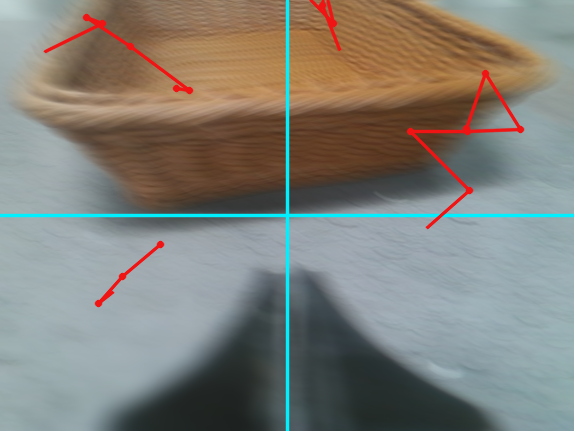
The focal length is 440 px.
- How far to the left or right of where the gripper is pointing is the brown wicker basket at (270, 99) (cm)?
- The arm's lateral step to align the jaws with the brown wicker basket at (270, 99) is 0.5 cm to the left.
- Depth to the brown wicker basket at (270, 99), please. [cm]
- From the viewpoint of this photo, the brown wicker basket at (270, 99) is 17.4 cm away.
